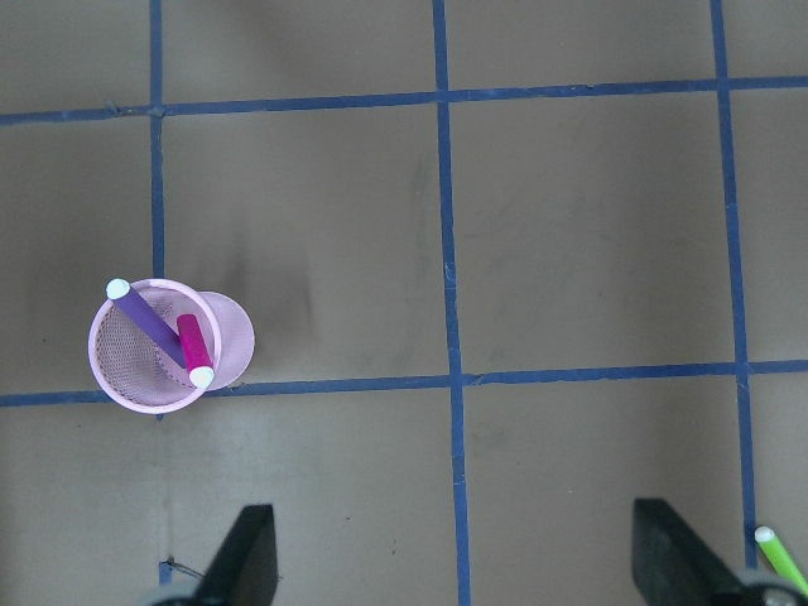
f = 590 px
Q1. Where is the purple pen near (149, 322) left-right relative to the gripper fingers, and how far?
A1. 18.0 cm to the left

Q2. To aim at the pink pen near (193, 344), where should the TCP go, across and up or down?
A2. 15.8 cm to the left, 0.3 cm up

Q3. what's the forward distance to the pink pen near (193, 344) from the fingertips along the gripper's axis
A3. ~24.2 cm

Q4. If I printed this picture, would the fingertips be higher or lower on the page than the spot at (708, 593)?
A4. higher

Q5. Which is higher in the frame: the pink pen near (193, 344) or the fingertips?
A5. the pink pen near (193, 344)

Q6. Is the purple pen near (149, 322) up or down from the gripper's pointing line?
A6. up

